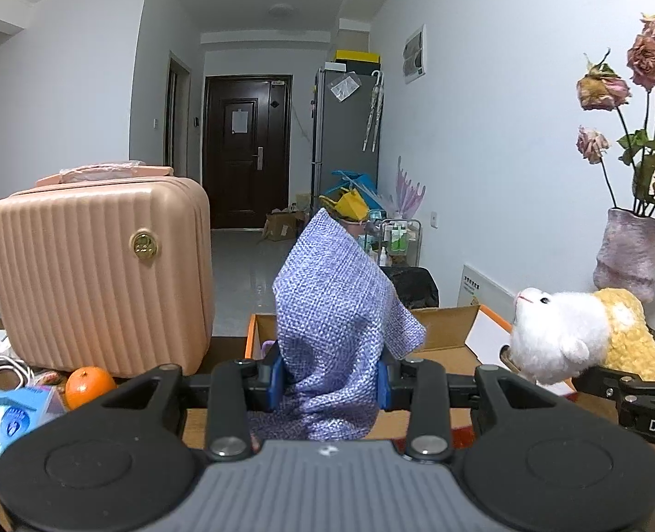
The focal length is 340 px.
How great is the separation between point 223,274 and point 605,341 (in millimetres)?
3038

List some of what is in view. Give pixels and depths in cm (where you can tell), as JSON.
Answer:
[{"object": "pink hard case", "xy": [97, 271], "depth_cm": 31.0}, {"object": "open orange-and-white cardboard box", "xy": [452, 322], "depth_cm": 47.6}, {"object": "purple woven fabric pouch", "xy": [337, 322], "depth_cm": 12.1}, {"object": "blue tissue pack", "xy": [1, 419]}]

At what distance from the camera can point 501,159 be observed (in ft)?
3.851

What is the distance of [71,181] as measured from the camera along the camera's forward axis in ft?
1.107

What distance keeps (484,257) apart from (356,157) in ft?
6.062

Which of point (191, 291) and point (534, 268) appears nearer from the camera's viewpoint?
point (191, 291)

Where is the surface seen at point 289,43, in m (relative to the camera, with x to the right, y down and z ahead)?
(-0.505, -2.934, 3.846)

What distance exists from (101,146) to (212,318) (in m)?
2.478

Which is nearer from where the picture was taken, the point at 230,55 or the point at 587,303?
the point at 587,303

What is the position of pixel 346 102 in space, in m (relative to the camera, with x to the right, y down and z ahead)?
(0.160, -1.395, 2.715)

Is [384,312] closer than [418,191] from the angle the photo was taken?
Yes

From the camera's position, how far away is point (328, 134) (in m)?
2.786

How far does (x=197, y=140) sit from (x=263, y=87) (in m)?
1.138

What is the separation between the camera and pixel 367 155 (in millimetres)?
2889

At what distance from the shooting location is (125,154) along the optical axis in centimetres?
216.6

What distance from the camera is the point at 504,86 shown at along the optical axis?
1076 mm

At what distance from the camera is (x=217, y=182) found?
4.478 metres

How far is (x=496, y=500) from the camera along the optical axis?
0.041m
